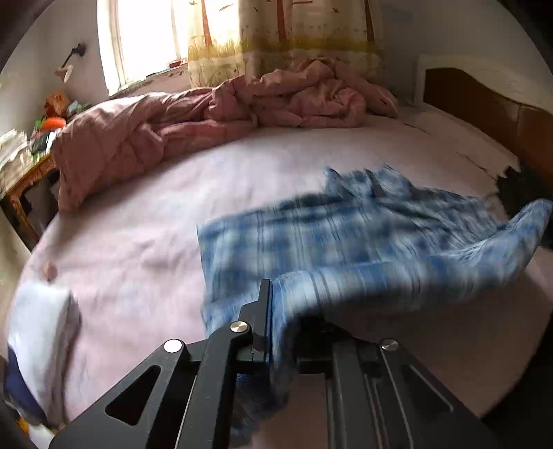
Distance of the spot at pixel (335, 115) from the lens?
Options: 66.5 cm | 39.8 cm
66.5 cm
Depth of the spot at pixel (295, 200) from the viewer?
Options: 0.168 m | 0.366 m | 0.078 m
0.366 m
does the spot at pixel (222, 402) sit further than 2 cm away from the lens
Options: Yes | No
Yes
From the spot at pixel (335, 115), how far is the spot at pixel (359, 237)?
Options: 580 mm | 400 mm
580 mm
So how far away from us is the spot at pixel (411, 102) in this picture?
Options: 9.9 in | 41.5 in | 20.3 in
41.5 in
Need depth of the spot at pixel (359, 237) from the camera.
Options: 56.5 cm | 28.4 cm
28.4 cm
